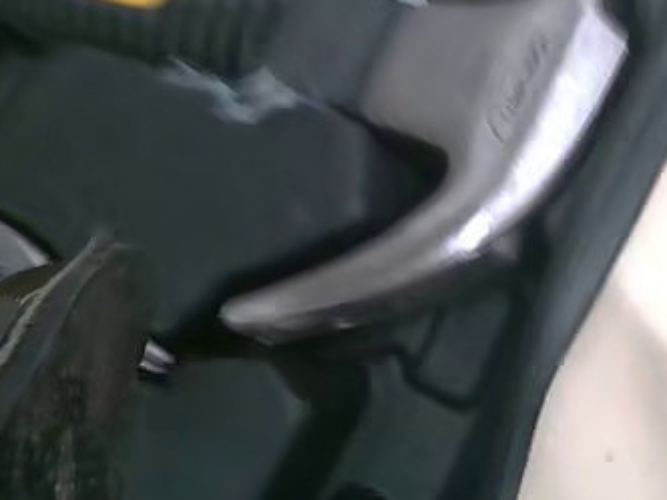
the surface at (601, 376) depth from viewpoint (inches): 5
the hammer at (513, 163) depth from viewpoint (inches): 5
the surface at (211, 39) depth from viewpoint (inches): 6
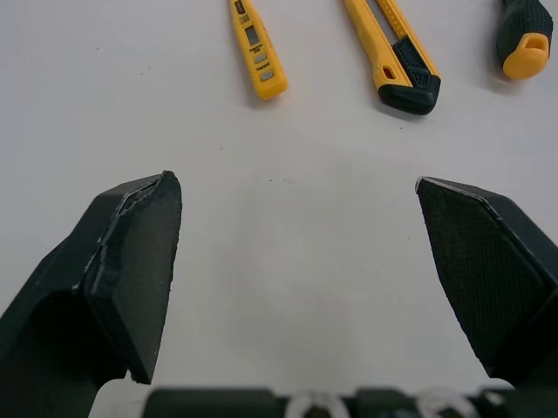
the surface at (224, 133) depth from viewpoint (inches): 7
the tester pen at (255, 48) depth from viewpoint (inches): 8
the surface at (356, 274) depth from viewpoint (inches): 5
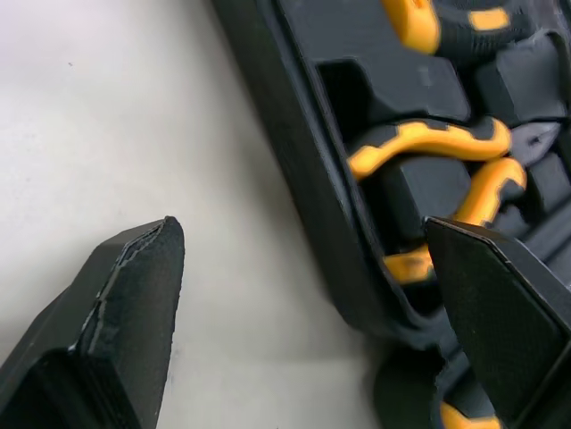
the case at (303, 178) depth from viewpoint (inches): 4
the surface at (252, 363) depth from viewpoint (inches): 4
the surface at (539, 220) depth from viewpoint (inches): 6
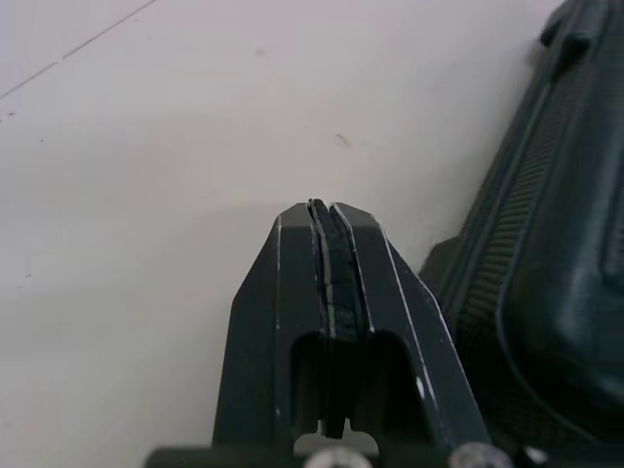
the ribbed case wall at (547, 253) depth from viewpoint (inches): 3
the surface at (549, 149) depth from viewpoint (inches): 4
the surface at (606, 131) depth from viewpoint (inches): 3
